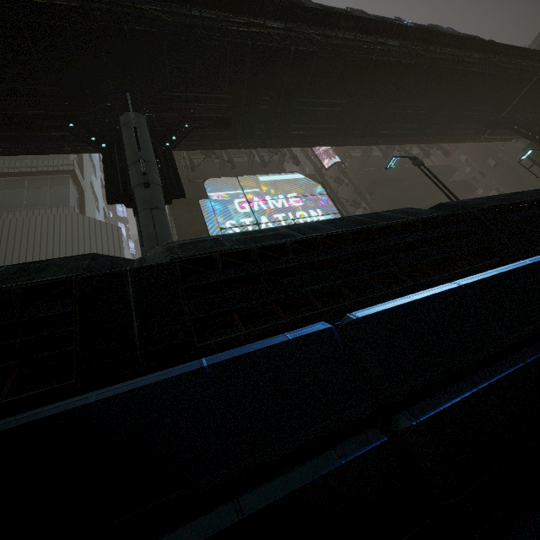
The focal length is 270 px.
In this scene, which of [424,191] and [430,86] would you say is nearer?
[430,86]

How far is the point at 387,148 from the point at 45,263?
91.8 feet

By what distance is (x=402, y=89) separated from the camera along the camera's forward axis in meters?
14.2

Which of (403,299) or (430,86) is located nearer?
(403,299)

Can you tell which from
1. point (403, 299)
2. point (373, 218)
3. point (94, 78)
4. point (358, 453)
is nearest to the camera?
point (358, 453)

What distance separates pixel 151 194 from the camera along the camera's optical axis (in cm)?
704

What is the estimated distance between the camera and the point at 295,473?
1864 millimetres

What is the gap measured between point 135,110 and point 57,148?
11.3ft

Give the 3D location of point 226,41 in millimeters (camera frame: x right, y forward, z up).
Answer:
(-1579, 9812, 8295)

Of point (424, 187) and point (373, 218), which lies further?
point (424, 187)

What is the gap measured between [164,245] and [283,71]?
11064 millimetres

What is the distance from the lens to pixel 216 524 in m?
1.62

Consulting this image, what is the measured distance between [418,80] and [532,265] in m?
14.9

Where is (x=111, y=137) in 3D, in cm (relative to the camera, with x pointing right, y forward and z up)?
(-528, 901, 443)

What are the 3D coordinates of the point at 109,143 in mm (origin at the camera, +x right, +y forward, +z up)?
(-5395, 9062, 4262)

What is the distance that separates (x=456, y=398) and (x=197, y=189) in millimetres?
18836

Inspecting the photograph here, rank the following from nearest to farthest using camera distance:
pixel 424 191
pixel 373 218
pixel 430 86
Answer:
1. pixel 373 218
2. pixel 430 86
3. pixel 424 191

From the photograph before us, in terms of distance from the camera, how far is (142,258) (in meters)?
4.00

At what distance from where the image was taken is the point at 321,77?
39.7 feet

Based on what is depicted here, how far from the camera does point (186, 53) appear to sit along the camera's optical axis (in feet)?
31.7

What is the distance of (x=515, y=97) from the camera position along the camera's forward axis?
58.4 ft

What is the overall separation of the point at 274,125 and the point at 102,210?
93.3 ft

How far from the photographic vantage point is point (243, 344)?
267 cm
